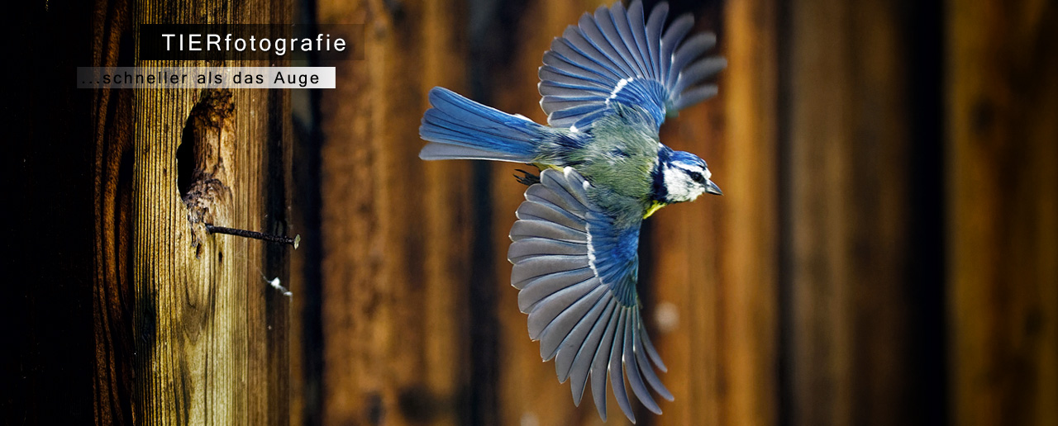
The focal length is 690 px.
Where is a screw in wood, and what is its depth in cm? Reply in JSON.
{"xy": [255, 234], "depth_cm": 26.5}
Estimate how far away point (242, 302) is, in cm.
29.4
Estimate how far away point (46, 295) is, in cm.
25.1
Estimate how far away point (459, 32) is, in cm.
35.8
